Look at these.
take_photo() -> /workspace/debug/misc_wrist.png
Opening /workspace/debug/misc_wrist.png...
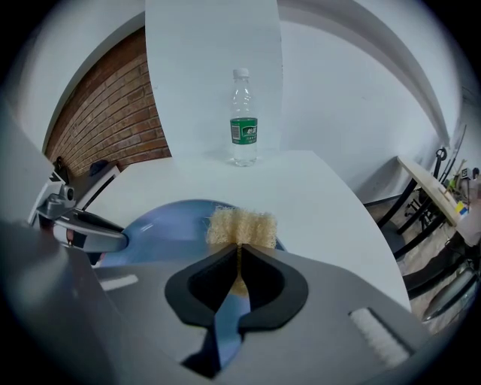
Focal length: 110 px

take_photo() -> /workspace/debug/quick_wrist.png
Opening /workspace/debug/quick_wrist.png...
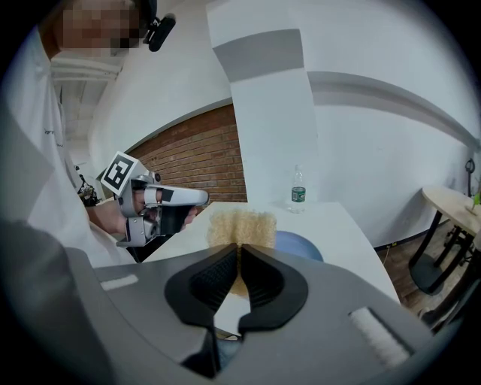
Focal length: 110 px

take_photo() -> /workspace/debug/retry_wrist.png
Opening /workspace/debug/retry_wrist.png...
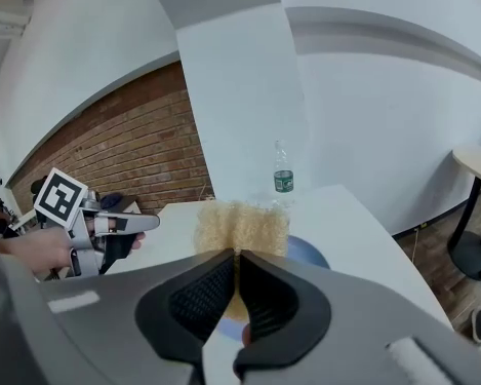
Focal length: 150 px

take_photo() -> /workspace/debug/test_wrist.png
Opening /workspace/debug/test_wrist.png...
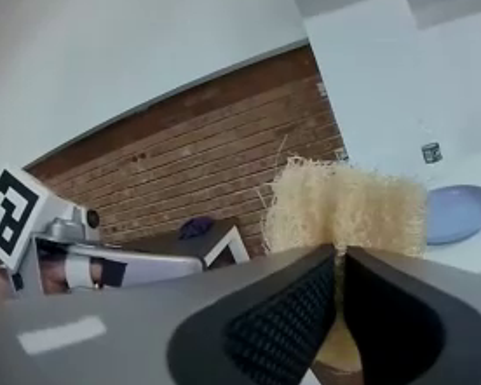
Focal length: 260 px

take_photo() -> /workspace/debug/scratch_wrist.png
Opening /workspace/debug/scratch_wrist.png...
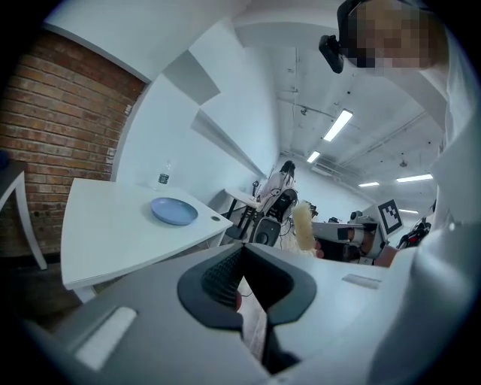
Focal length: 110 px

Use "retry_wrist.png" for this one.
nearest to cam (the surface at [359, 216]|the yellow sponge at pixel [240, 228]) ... The yellow sponge at pixel [240, 228]
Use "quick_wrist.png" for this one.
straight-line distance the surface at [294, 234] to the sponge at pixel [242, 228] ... 32.0 centimetres
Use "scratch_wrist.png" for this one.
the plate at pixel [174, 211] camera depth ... 55.0 centimetres
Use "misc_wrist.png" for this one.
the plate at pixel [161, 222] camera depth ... 14.8 centimetres
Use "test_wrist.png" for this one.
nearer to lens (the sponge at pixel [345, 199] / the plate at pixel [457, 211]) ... The sponge
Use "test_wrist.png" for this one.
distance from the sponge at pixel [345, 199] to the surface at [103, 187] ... 190.6 centimetres
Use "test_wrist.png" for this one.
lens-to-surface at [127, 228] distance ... 178.4 centimetres
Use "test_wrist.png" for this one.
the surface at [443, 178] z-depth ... 69.4 centimetres
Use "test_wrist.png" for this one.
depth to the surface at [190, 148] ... 141.4 centimetres
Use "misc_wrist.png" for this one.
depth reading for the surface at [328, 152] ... 55.8 centimetres
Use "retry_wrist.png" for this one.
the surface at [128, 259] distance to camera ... 41.4 centimetres
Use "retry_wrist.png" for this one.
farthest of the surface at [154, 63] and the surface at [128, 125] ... The surface at [128, 125]
